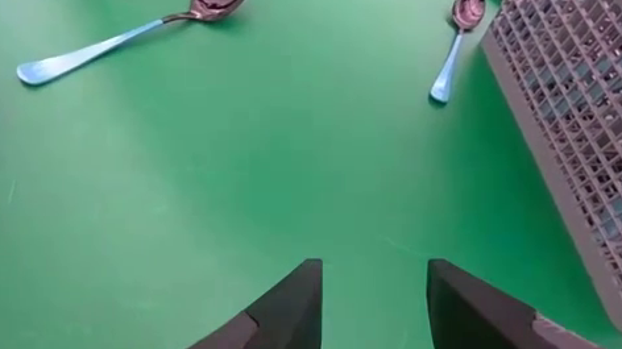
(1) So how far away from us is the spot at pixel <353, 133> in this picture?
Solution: Approximately 342 millimeters.
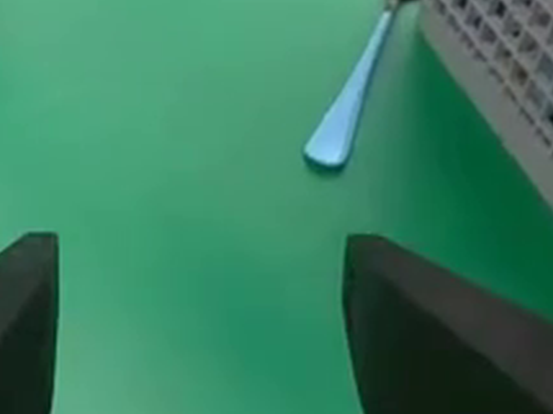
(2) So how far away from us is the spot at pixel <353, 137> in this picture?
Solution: Approximately 361 millimeters.
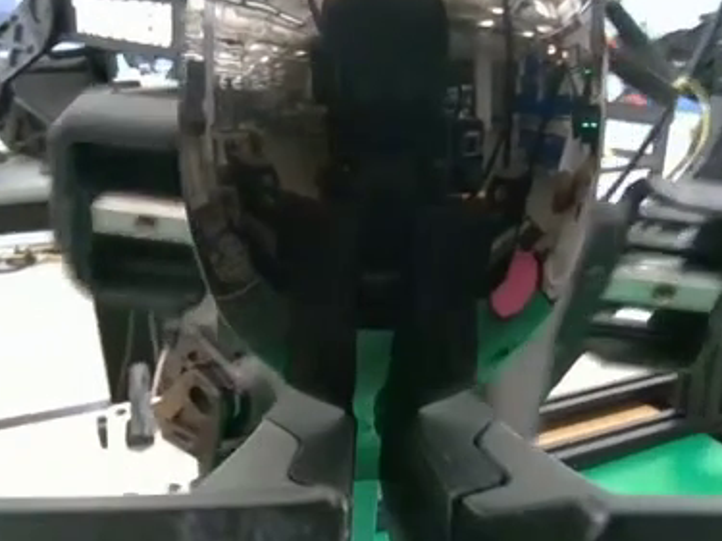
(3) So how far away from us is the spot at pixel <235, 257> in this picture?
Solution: Approximately 80 millimeters.
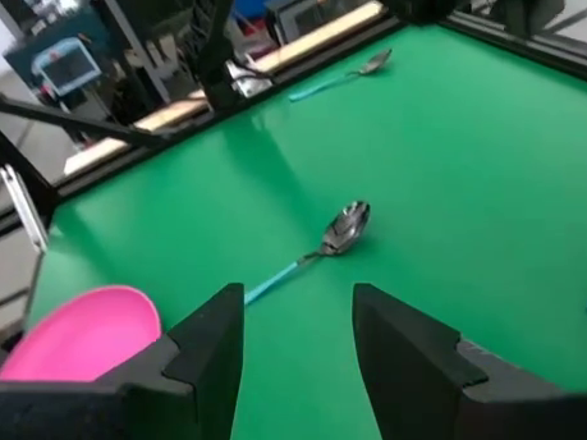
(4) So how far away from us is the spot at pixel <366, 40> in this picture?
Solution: Approximately 723 millimeters.
